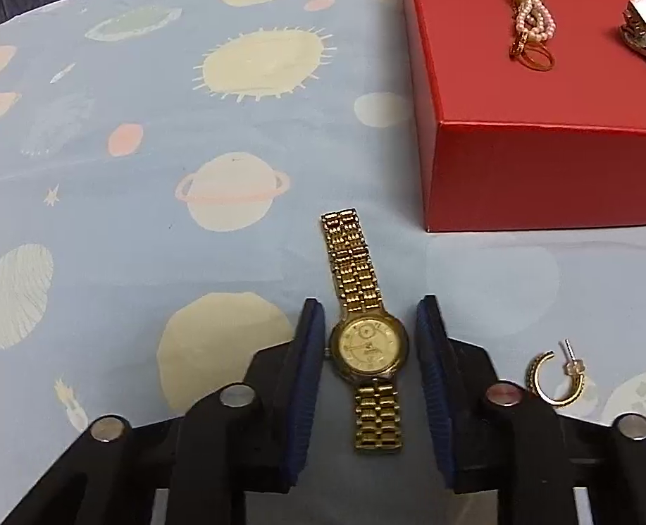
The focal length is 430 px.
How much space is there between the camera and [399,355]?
0.117m

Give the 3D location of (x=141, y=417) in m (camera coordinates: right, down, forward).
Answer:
(-0.056, 0.049, 0.121)

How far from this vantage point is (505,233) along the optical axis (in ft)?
0.449

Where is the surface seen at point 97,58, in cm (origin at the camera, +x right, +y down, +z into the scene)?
(-14.5, -12.0, 22.5)

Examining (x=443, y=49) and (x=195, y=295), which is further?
(x=443, y=49)

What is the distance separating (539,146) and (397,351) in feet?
0.220

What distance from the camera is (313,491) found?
106 millimetres

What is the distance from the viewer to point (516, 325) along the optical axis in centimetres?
12.1

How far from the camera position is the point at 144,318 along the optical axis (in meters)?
0.137

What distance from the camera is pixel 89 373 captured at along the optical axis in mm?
129

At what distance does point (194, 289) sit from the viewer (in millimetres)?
140

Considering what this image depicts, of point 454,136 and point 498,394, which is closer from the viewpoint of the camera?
point 498,394

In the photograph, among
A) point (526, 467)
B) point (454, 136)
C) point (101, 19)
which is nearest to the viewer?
point (526, 467)

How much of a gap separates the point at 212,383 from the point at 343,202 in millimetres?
75

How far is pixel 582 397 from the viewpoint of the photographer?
107 millimetres

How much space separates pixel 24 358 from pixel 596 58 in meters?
0.297

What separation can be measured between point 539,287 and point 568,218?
2.6 cm

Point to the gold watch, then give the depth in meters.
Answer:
[364, 339], 0.120 meters
